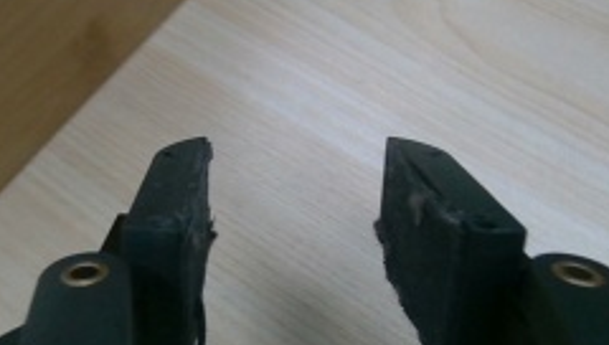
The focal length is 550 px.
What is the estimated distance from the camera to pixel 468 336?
78 millimetres

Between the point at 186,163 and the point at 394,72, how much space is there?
9.3 centimetres

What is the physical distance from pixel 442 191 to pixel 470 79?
0.093 metres

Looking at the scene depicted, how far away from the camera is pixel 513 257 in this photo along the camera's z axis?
0.241ft

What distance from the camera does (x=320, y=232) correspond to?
5.58 inches

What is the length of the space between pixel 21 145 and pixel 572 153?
0.146 m

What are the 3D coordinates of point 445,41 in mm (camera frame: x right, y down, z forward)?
(42, -40, 170)

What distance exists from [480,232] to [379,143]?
83 mm

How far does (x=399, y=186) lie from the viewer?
0.307ft

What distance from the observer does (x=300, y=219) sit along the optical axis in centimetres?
14.3

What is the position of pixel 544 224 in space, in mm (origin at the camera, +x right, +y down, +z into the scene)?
(59, 13, 145)

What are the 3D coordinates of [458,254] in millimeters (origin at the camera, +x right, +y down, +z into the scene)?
(19, 10, 73)

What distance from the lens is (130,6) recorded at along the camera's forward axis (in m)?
0.149

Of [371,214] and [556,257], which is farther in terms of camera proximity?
[371,214]

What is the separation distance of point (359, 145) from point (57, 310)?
0.345 ft

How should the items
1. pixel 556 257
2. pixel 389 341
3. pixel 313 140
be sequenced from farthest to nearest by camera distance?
pixel 313 140, pixel 389 341, pixel 556 257

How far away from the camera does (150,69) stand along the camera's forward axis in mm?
160

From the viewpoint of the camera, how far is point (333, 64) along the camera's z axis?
0.539 ft

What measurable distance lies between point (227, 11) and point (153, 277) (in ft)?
0.391

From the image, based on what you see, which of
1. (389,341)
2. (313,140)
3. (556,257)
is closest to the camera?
(556,257)

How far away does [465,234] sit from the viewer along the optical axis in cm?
7.2

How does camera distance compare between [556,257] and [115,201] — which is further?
[115,201]
